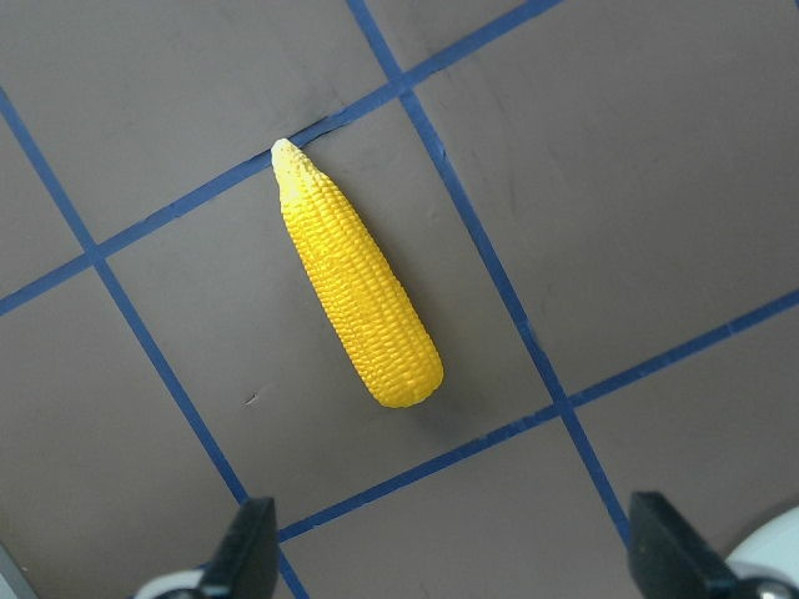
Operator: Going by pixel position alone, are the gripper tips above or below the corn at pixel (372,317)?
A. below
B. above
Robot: A.
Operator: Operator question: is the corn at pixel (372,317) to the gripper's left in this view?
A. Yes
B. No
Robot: A.
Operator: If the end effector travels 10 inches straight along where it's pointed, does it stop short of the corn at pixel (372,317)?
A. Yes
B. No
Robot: B.
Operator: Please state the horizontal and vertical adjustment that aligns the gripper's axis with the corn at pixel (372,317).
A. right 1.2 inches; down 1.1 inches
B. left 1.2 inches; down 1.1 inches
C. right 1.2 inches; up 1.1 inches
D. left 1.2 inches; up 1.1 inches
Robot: D.
